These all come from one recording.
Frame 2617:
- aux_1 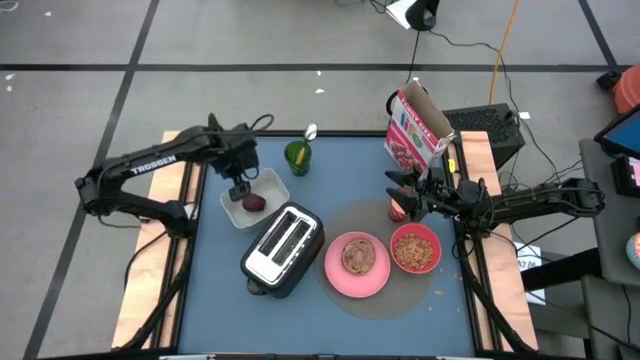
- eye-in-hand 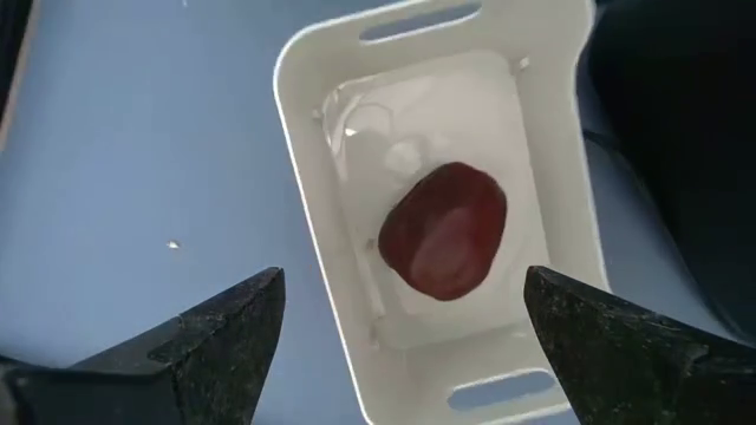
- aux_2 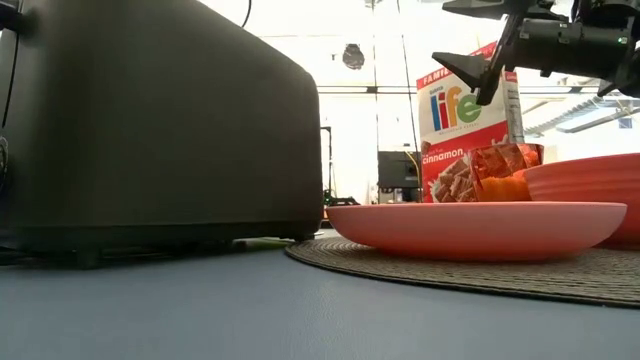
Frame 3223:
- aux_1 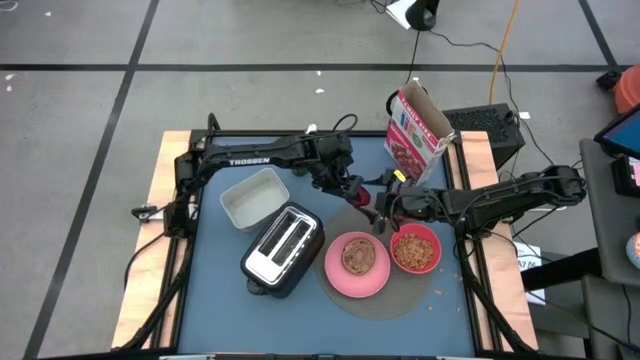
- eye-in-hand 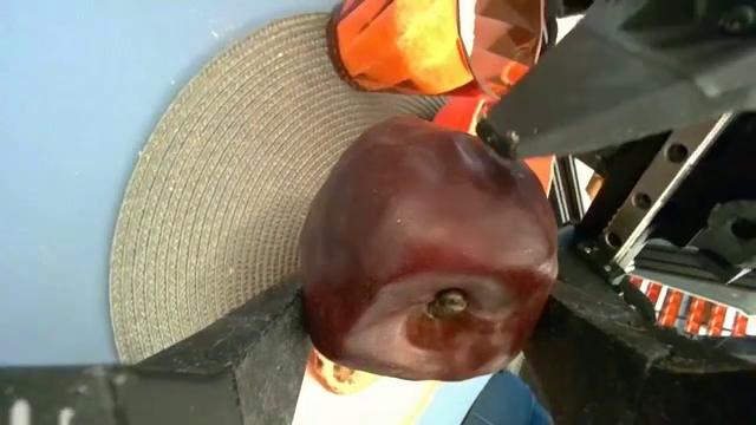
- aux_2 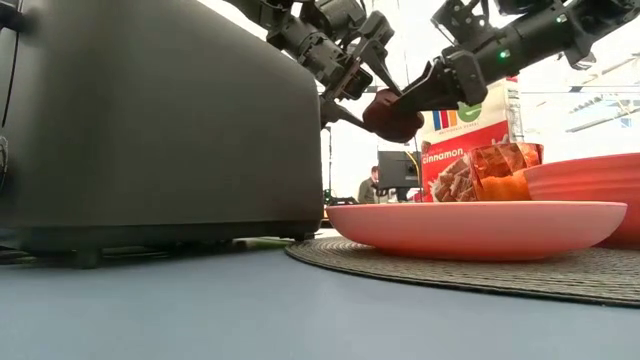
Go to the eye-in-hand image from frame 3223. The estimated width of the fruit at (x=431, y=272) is 2.2 in.
